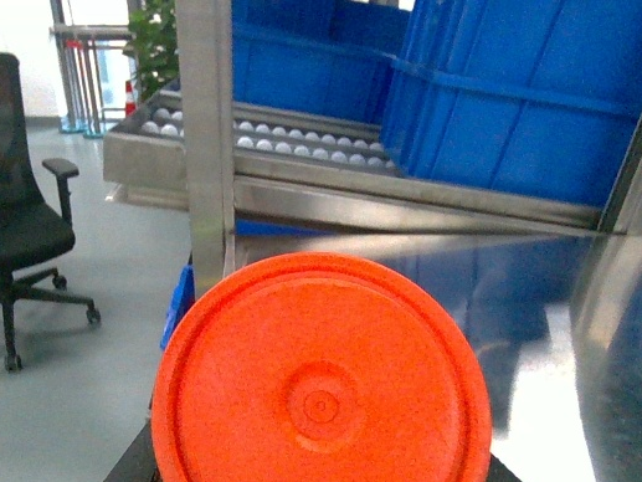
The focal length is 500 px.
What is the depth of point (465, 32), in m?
0.69
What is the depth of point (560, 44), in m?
0.69
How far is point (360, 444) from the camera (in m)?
0.07
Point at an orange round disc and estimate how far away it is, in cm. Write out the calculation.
Position in the image: (322, 416)
Opposite edges: (153, 412), (489, 436)
Size in pixels = √((489 - 153)² + (436 - 412)²) = 337 px
True size ≈ 4.5 cm
Distance = focal length · true size / size in pixels = 500 · 4.5 / 337 = 6.7 cm
